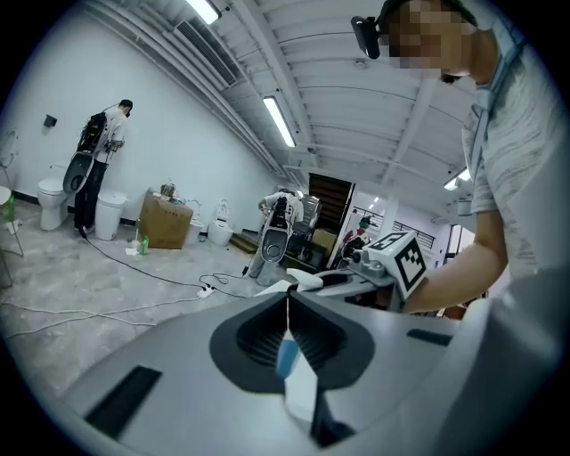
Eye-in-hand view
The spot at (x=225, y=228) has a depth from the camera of 2.8 metres.
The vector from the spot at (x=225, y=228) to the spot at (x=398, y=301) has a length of 3.1 metres.
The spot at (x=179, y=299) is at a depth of 0.9 metres.
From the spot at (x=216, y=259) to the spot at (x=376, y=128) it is 3.2 metres.
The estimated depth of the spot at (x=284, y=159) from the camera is 3.7 metres.
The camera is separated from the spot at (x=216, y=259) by 2.0 metres.
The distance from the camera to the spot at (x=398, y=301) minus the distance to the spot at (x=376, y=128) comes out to -1.4 metres.
